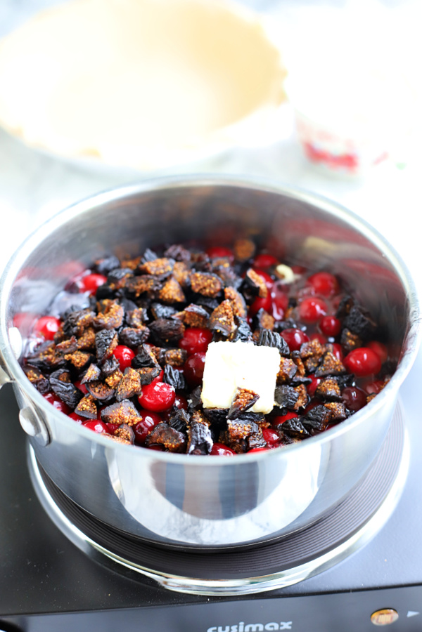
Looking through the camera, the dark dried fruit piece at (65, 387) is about 385 mm away.
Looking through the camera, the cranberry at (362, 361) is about 407 mm away.
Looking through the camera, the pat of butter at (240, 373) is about 371 mm away.
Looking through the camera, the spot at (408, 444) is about 398 mm away.
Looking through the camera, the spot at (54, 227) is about 405 mm away.
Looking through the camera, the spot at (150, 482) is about 318 mm away.
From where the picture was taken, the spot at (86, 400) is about 377 mm away.
